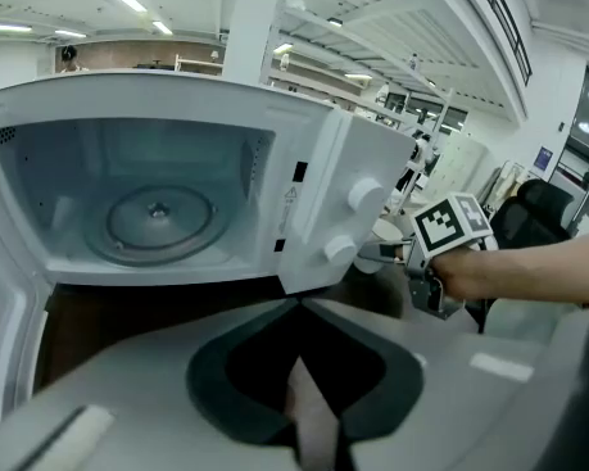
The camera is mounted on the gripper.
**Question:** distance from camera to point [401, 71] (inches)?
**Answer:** Approximately 45.6 inches.

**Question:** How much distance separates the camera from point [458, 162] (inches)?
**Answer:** It's 132.1 inches away.

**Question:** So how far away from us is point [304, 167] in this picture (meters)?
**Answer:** About 0.177 meters.

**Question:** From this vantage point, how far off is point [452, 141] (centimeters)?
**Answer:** Estimated at 338.8 centimeters.

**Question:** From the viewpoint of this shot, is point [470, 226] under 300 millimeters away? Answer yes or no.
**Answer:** yes

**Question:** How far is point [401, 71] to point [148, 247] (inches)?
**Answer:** Roughly 78.9 inches.

